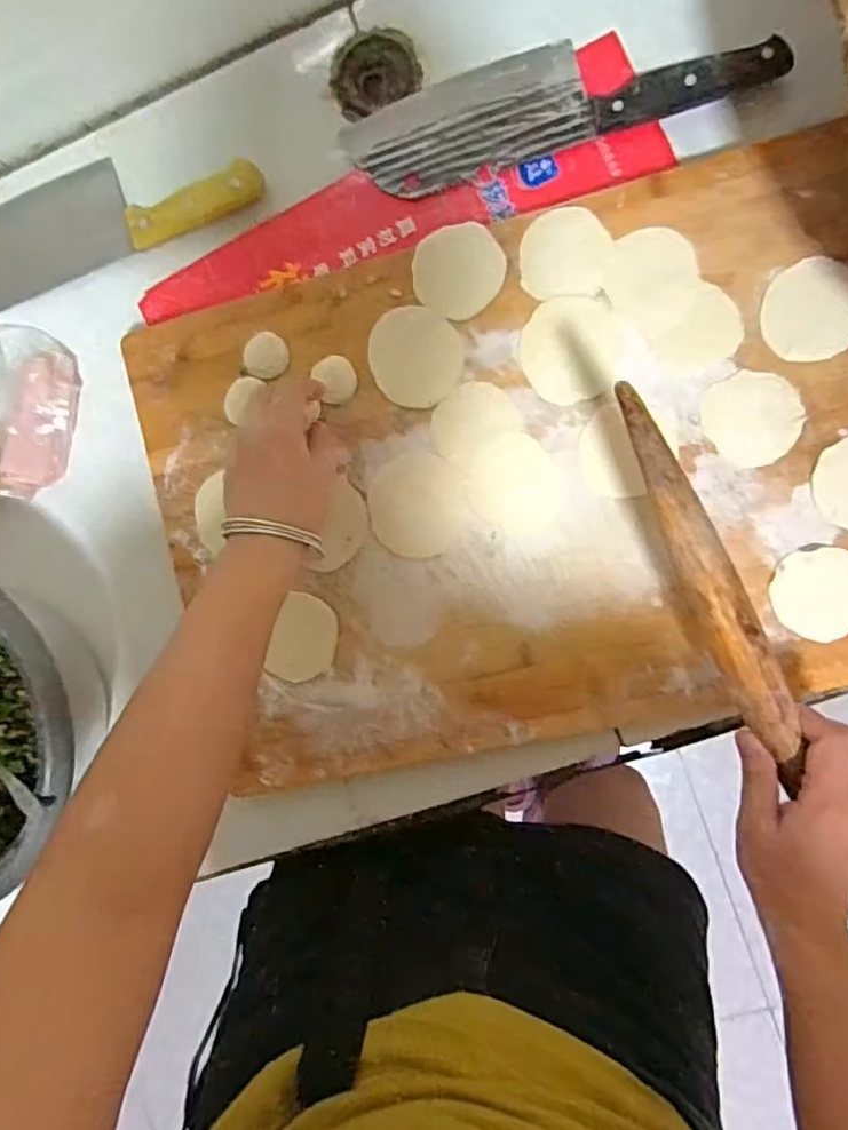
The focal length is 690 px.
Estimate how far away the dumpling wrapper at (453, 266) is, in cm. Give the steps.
Edge pixels: (459, 224), (459, 322)
Actual size ~ 6.9 cm
Apparent size = 322 - 224 = 98 px
Distance = focal length * actual size / apparent size = 690 * 6.9 / 98 = 48.6 cm
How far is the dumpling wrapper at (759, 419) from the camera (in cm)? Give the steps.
Edge pixels: (700, 419), (806, 419)
Actual size ~ 7.1 cm
Apparent size = 806 - 700 = 106 px
Distance = focal length * actual size / apparent size = 690 * 7.1 / 106 = 46.2 cm
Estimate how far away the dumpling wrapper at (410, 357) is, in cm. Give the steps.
Edge pixels: (416, 306), (416, 409)
Actual size ~ 7.4 cm
Apparent size = 409 - 306 = 103 px
Distance = focal length * actual size / apparent size = 690 * 7.4 / 103 = 49.6 cm
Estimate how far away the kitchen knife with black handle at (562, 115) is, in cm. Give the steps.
Edge pixels: (355, 167), (774, 35)
Actual size ~ 31.3 cm
Apparent size = sqrt((774 - 355)**2 + (167 - 35)**2) = 439 px
Distance = focal length * actual size / apparent size = 690 * 31.3 / 439 = 49.2 cm
